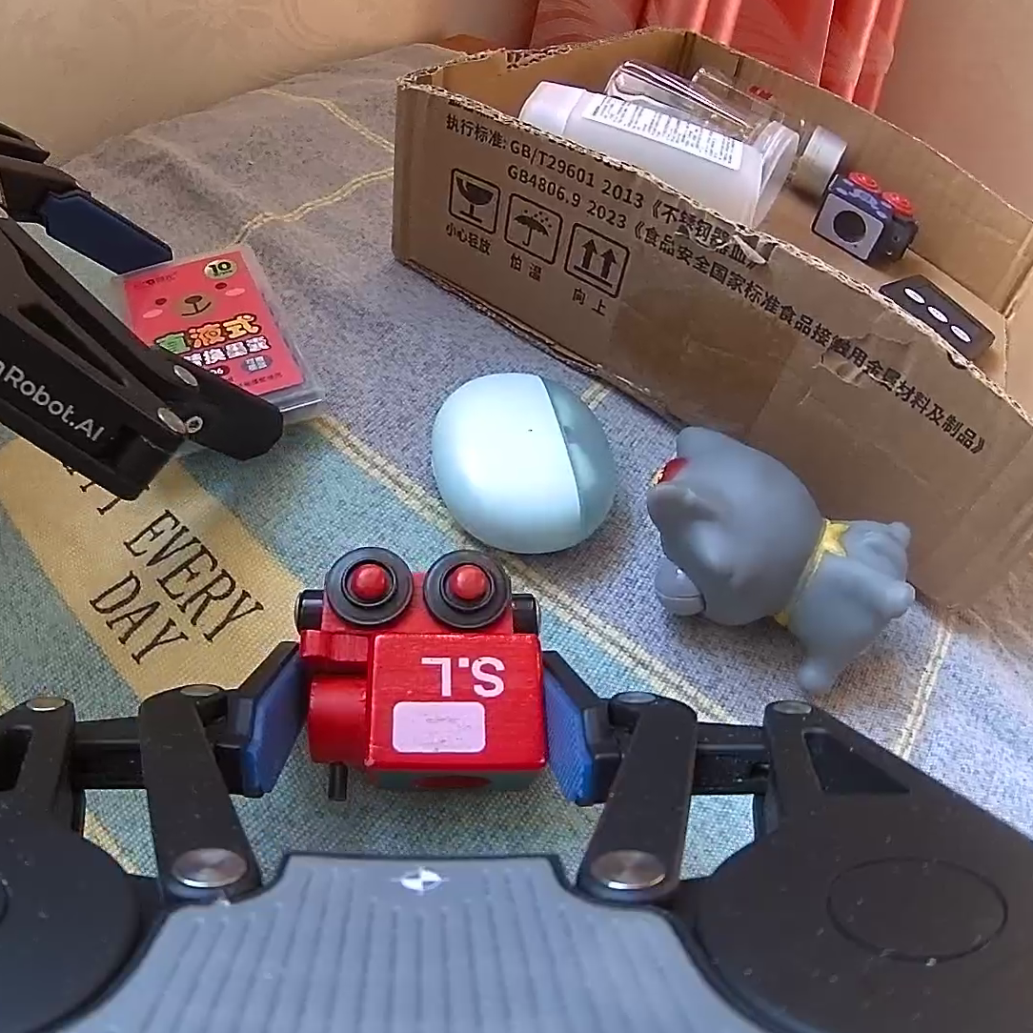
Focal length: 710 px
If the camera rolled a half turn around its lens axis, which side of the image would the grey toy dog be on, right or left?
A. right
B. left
B
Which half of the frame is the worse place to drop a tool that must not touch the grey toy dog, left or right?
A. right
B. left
A
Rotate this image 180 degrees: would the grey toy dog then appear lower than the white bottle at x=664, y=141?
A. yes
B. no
B
